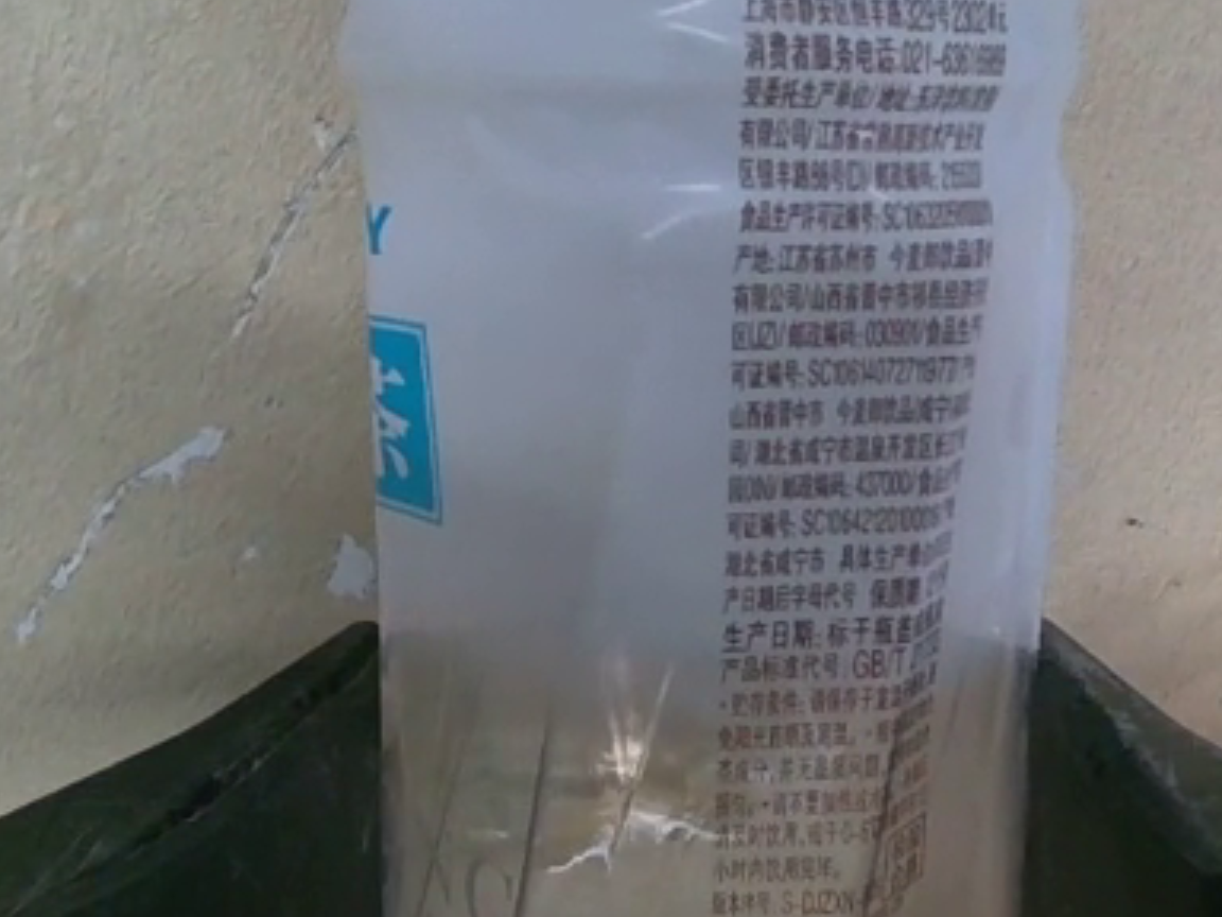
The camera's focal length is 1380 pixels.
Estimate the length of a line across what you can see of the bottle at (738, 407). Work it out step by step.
Physical span ≈ 5.4 cm
Edge pixels: (373, 407), (1054, 407)
Apparent span = 1054 − 373 = 681 px
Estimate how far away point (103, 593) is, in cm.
14.6
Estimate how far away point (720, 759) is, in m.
0.108
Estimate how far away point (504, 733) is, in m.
0.110
